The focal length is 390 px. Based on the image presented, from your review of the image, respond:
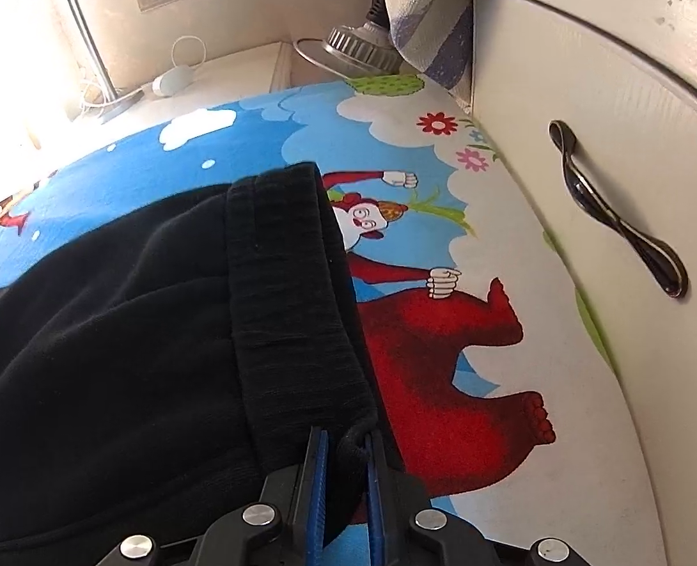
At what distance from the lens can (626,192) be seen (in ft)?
0.482

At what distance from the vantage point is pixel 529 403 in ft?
0.529

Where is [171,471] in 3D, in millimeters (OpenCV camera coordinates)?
(-67, 68, 124)

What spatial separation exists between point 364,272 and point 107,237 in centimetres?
16.0

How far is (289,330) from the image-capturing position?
0.150 meters

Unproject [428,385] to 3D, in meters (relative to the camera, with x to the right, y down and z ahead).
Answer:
(0.037, 0.046, 0.173)

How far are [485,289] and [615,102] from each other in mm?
122

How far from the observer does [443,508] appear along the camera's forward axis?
0.137m

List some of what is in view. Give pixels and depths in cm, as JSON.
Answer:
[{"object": "black pants", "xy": [122, 355], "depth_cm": 14.8}, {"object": "cartoon sheet", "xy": [474, 368], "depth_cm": 17.6}]

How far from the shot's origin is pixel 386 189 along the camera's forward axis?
267 millimetres

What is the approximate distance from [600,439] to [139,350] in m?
0.211

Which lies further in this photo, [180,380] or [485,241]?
[485,241]

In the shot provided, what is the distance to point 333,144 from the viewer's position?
315mm

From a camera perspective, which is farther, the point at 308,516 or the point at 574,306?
the point at 574,306

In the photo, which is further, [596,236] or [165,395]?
[596,236]

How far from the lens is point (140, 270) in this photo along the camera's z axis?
181 mm

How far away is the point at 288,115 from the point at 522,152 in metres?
0.224

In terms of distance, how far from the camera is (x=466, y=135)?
1.008 feet
